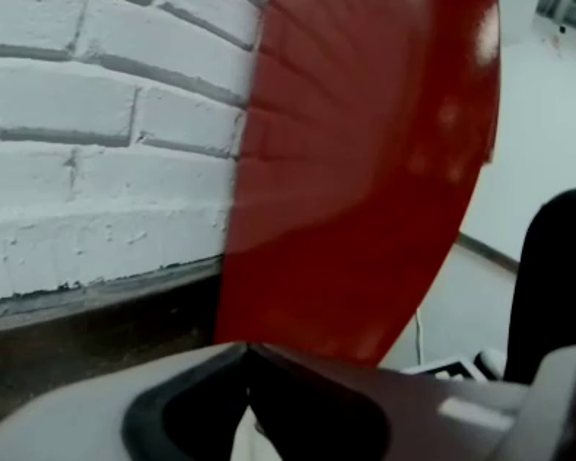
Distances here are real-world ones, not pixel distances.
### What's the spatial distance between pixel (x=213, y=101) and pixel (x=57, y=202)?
187 millimeters

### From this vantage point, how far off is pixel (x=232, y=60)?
208 millimeters

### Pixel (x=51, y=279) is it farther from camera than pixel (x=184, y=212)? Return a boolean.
false

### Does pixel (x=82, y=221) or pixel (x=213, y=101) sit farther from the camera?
pixel (x=213, y=101)

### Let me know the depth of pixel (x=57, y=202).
118 millimeters

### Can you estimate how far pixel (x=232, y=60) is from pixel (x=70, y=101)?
174 millimeters

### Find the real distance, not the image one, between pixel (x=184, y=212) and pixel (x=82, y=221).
110 millimeters

